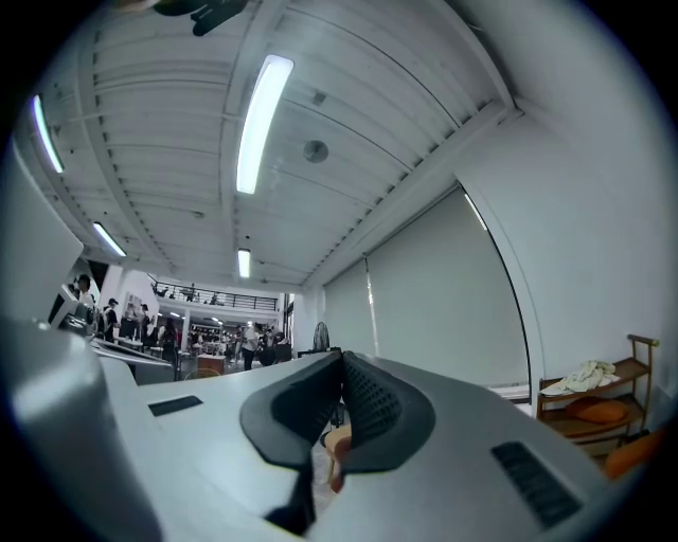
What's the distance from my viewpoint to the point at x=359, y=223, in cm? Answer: 277.0 cm
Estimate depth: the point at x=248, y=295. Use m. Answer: 5.769 m
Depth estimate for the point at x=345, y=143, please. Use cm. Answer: 152.2 cm
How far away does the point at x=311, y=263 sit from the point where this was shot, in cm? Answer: 400.1 cm
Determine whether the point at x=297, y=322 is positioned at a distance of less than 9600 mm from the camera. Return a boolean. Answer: true
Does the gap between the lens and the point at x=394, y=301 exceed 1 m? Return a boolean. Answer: true
